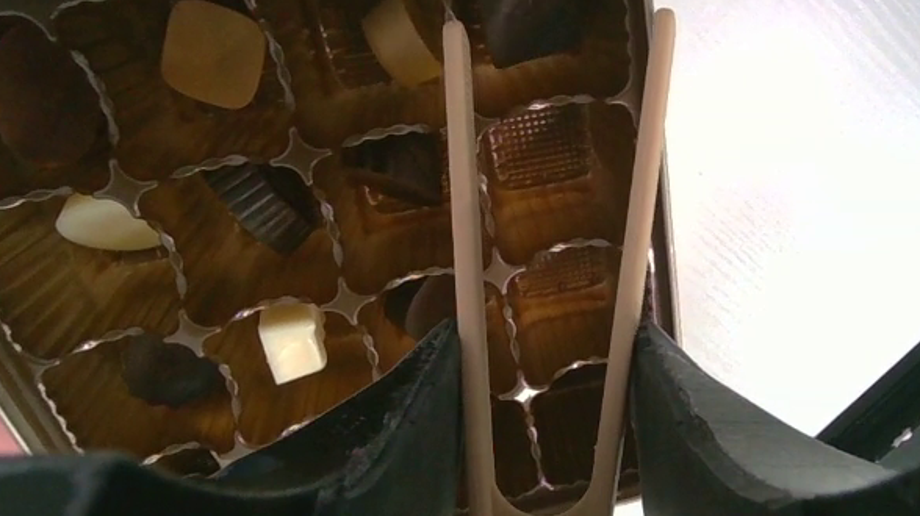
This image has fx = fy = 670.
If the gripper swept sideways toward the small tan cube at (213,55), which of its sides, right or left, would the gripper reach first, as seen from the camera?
right
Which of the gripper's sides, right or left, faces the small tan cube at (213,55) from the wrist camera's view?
left
